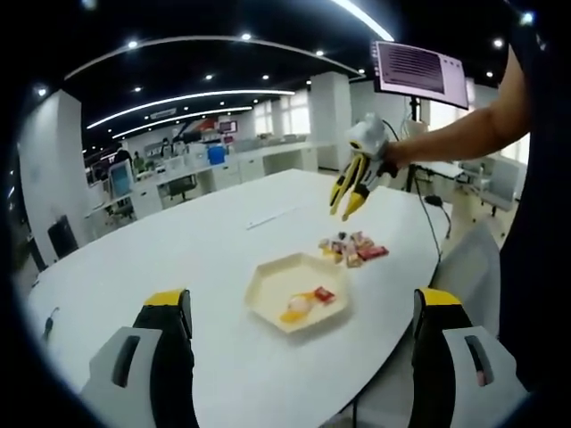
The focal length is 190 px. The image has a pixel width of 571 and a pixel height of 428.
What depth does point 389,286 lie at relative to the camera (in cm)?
36.8

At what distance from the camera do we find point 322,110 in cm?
429.5

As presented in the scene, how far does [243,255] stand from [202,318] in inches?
9.32

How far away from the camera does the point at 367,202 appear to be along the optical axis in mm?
804

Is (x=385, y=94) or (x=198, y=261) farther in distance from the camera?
(x=385, y=94)

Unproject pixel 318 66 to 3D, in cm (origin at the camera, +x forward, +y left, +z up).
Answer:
(371.2, -46.2, 366.5)

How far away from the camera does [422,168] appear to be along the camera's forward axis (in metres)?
0.818

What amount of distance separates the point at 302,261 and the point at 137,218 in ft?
7.690

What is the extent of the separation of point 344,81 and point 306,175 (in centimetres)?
421.7

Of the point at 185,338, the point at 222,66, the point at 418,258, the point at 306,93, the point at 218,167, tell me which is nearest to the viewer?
the point at 185,338

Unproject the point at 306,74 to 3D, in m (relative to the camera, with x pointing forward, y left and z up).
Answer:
(4.220, -0.186, 3.798)

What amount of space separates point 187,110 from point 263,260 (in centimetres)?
713.4

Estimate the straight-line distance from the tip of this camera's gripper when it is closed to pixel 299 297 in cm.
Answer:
24.6

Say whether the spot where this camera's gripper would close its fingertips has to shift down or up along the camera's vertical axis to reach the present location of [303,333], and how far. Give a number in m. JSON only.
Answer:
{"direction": "down", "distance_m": 0.171}

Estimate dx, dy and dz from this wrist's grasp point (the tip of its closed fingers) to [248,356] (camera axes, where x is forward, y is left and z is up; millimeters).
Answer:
(119, 86, -198)

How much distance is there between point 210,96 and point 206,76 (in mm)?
1695

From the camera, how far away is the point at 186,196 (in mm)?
3225

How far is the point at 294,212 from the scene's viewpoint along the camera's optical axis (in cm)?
76.6

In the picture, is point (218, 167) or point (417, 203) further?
point (218, 167)

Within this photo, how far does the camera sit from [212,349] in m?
0.248

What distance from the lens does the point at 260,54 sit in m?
2.883

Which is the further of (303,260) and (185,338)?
(303,260)

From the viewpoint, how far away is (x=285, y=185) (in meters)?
1.111

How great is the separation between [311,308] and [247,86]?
6212 mm

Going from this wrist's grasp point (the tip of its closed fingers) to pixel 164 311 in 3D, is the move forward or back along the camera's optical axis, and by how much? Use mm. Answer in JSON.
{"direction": "back", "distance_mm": 65}

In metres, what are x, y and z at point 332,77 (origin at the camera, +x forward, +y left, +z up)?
(3.694, -0.794, 3.273)

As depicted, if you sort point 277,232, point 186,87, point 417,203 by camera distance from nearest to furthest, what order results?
point 277,232 < point 417,203 < point 186,87
